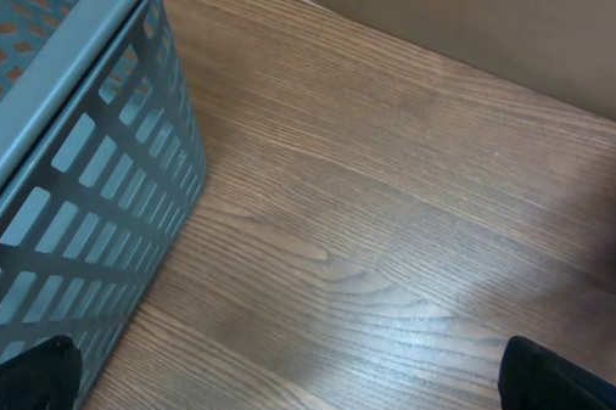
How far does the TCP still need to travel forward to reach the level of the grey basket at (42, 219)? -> roughly 74 mm
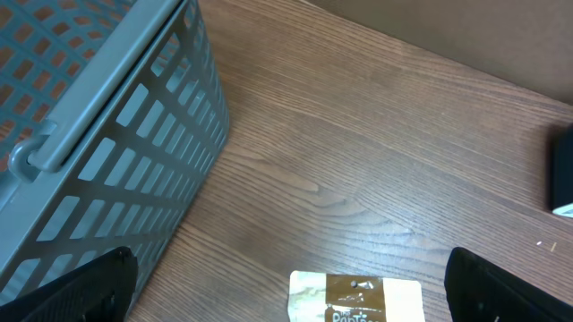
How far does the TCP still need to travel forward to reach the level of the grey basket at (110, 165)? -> roughly 76 mm
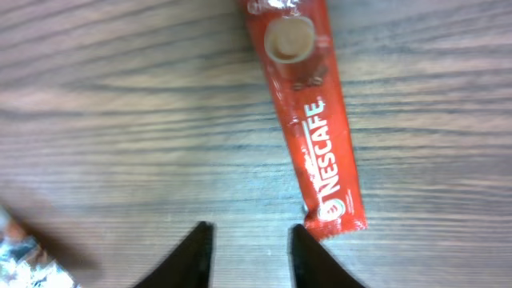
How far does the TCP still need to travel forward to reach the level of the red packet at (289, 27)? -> roughly 35 mm
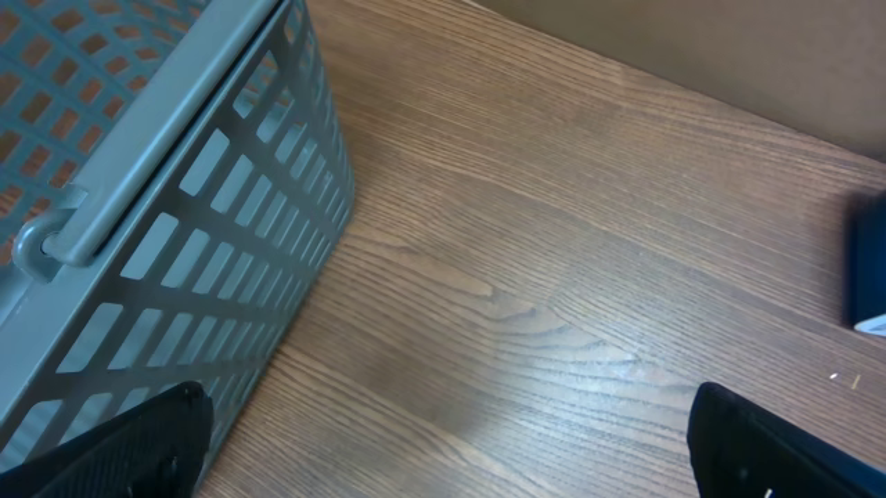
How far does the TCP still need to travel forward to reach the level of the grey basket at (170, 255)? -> roughly 77 mm
